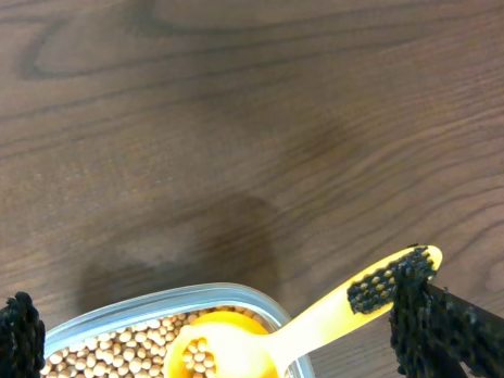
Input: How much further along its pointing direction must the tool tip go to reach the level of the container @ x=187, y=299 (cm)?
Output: Estimated 7 cm.
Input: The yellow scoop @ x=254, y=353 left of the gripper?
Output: No.
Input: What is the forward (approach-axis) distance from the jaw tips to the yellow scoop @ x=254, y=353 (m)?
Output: About 0.06 m.
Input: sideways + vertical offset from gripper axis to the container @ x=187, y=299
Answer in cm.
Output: Move 1 cm left and 5 cm down.
